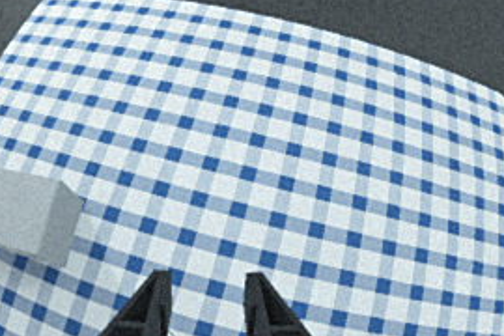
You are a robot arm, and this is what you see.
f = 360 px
From the tips of the fingers, how far is it to the block?
Answer: 114mm
does the spot at (385,163) fall within 200mm of gripper tips
True or false?
Answer: True
